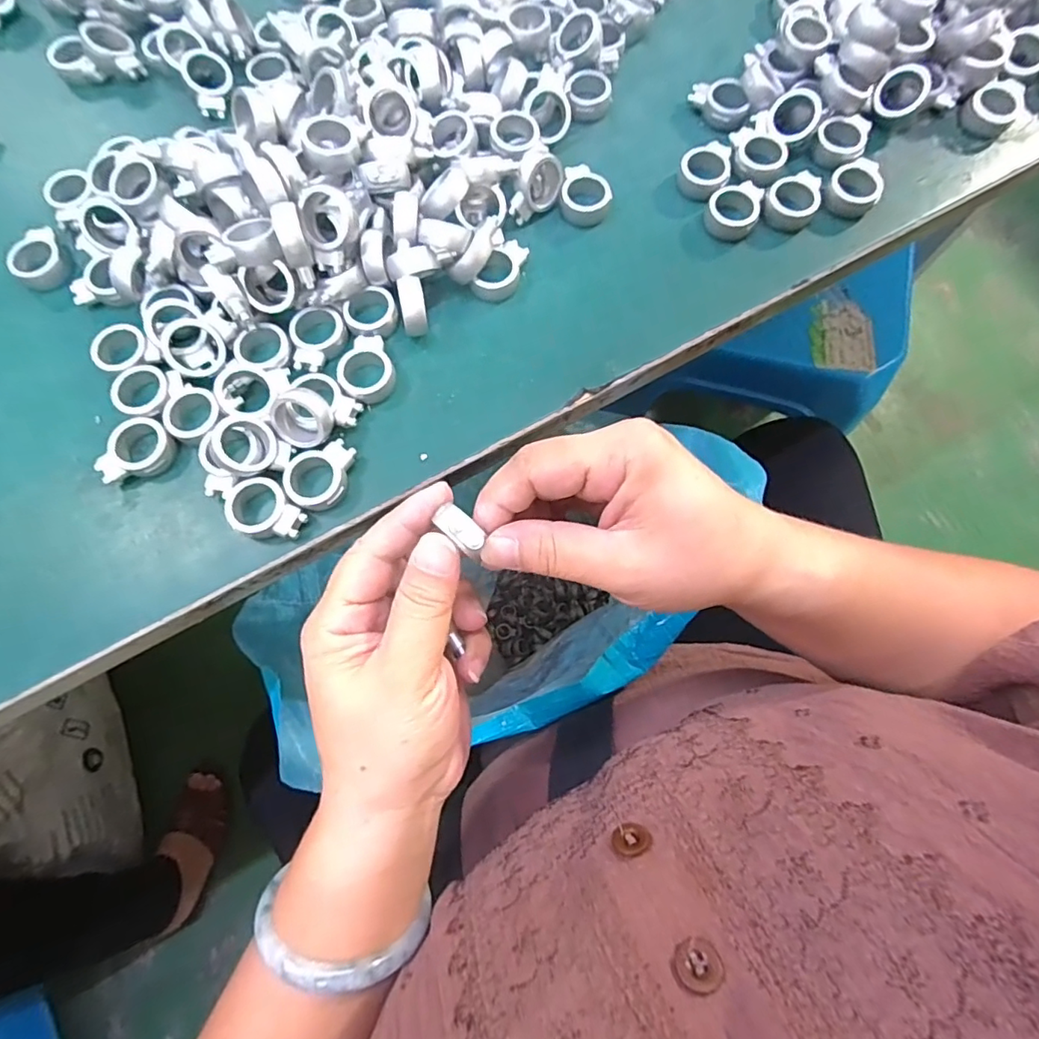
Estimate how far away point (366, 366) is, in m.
0.247
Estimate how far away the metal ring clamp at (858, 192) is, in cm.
27.6
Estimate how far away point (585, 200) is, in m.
0.275
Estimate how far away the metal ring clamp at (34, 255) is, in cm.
27.5
